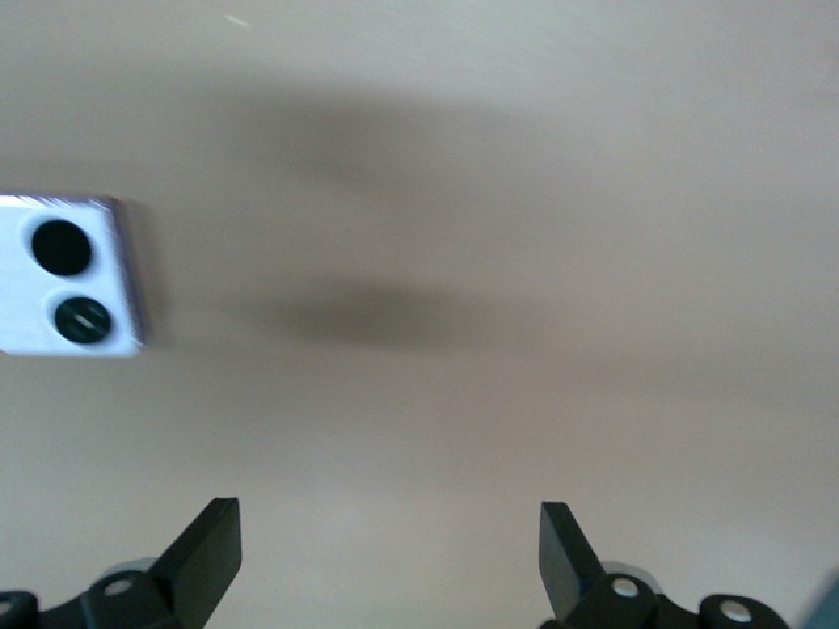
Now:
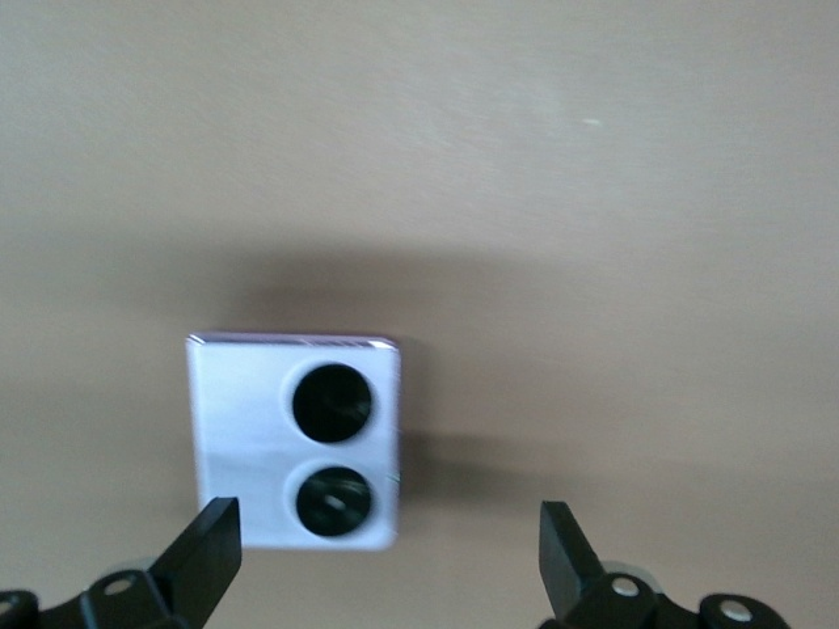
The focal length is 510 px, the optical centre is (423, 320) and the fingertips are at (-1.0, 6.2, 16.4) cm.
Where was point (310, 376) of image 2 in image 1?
[38, 228]
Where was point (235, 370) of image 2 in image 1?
out of view
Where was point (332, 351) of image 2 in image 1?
[52, 209]
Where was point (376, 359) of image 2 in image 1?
[91, 217]
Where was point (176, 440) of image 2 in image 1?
out of view
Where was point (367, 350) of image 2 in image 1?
[82, 209]
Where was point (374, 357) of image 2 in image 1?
[88, 215]
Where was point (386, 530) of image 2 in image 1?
[129, 342]
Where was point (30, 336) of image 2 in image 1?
out of view
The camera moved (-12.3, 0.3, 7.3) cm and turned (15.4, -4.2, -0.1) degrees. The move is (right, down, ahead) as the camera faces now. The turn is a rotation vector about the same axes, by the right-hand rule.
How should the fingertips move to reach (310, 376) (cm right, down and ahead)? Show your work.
Same point in image 1: (38, 228)
Lens distortion: small
With the camera's turn undone = (38, 228) rotated by (-15.4, 4.2, 0.1) degrees = (98, 367)
Disparity in x = 98 − 310 = -212 px
Pixels from centre = 98 − 423 = -325 px
Depth = (focal length × move right − pixels from centre × move ahead) ÷ disparity = (510 × (-12.3) − (-325) × 7.3) ÷ (-212) = (-6273 − (-2372.5)) ÷ (-212) = -3900.5 ÷ (-212) = 18.4 cm
Right of the camera = (x − centre x) × depth ÷ focal length = (310 − 423) × 18.4 ÷ 510 = -4.1 cm
Down from the camera = (y − centre y) × depth ÷ focal length = (376 − 320) × 18.4 ÷ 510 = 2.0 cm
Offset = (right, down, depth) − fingertips = (-4.1, 2.0, 18.4) − (-1.0, 6.2, 16.4) = (-3.1, -4.2, 2.0) cm
Between the fingers? no
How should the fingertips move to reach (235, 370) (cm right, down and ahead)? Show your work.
Same point in image 1: out of view, so can't triangulate
Depth ≈ 17.6 cm
Right of the camera = (x − centre x) × depth ÷ focal length = (235 − 423) × 17.6 ÷ 510 = -6.5 cm
Down from the camera = (y − centre y) × depth ÷ focal length = (370 − 320) × 17.6 ÷ 510 = 1.7 cm
Offset = (right, down, depth) − fingertips = (-6.5, 1.7, 17.6) − (-1.0, 6.2, 16.4) = (-5.5, -4.5, 1.2) cm
Between the fingers? no
